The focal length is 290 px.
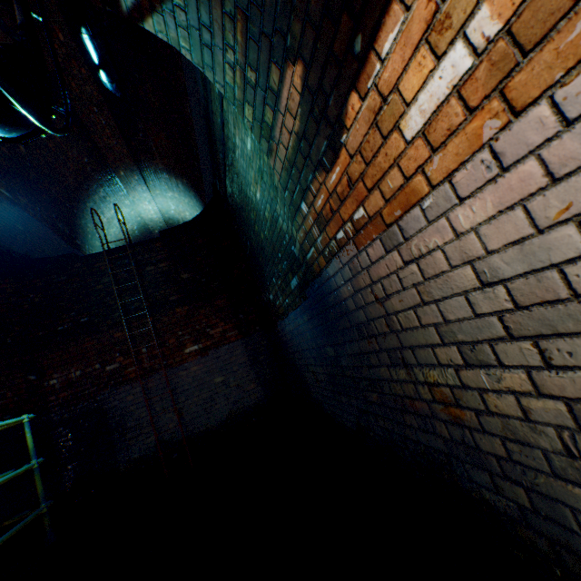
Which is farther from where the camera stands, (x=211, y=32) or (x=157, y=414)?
(x=157, y=414)

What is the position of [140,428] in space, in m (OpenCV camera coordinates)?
(-2.77, 2.55, 5.35)

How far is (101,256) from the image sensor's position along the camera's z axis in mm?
5926

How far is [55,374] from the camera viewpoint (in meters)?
5.29

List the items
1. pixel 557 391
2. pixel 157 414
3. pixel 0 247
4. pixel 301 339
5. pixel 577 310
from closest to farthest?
pixel 577 310
pixel 557 391
pixel 301 339
pixel 157 414
pixel 0 247

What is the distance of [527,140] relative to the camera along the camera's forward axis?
0.71 metres

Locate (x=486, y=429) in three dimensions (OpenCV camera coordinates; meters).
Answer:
(0.78, 0.56, 1.16)

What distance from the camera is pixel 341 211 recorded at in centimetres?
161

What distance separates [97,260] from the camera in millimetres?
5895

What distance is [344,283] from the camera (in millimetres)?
1922

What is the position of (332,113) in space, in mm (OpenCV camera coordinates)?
(196, -820, 1349)

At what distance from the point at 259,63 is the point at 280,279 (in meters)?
2.29

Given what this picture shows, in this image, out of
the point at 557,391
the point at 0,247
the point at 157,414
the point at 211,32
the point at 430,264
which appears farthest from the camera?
the point at 0,247

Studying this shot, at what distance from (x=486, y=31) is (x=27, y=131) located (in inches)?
98.3

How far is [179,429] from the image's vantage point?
17.9ft

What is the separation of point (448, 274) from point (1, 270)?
7.37 meters

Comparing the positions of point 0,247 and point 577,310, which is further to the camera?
point 0,247

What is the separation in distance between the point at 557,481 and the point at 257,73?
2277 mm

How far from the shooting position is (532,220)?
76 centimetres

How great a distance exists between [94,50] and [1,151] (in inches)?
297

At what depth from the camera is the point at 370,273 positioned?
5.14 ft

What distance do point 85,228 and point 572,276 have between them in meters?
13.3
